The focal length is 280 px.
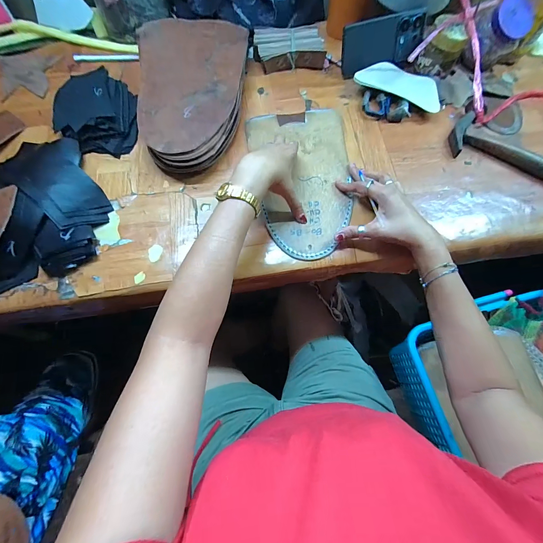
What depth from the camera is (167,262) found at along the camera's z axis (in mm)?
424

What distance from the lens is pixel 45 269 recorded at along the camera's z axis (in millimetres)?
411

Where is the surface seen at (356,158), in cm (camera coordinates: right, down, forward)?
(14.9, -19.9, 48.7)

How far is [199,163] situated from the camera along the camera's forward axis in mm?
451

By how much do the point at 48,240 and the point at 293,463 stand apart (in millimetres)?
439

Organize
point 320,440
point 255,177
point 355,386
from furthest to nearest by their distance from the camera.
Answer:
point 355,386 > point 255,177 > point 320,440

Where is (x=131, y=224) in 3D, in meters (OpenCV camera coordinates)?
(-0.224, -0.075, 0.443)

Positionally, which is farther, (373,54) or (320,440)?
(373,54)

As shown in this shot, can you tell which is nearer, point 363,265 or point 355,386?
point 363,265

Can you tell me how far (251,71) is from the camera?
57.0cm

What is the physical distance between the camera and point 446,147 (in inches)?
19.30

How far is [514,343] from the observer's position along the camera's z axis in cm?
48.2

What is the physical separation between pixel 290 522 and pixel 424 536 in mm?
88

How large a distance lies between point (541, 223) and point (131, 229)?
64.5 cm

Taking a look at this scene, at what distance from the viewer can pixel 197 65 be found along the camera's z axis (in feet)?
1.628

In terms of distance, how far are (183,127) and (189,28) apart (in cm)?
23.0

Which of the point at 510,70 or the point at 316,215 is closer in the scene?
the point at 316,215

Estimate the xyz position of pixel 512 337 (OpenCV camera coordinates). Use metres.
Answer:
(0.421, 0.115, 0.485)

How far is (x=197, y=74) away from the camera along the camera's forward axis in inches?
19.31

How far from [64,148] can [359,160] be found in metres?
0.510

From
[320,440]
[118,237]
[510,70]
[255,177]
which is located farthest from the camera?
[510,70]

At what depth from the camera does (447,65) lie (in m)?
0.548

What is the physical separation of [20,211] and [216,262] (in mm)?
340
